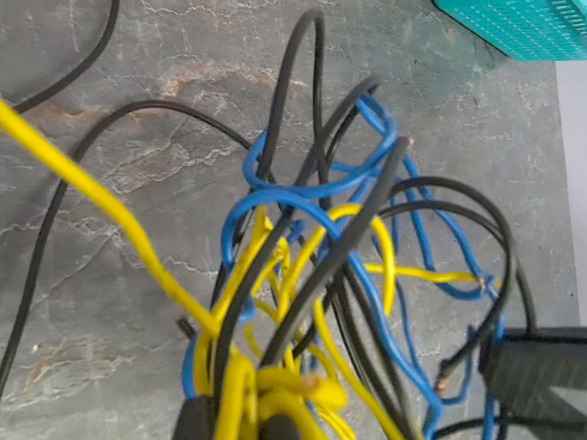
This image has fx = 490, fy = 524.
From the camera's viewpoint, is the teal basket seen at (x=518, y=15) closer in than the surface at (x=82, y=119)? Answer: No
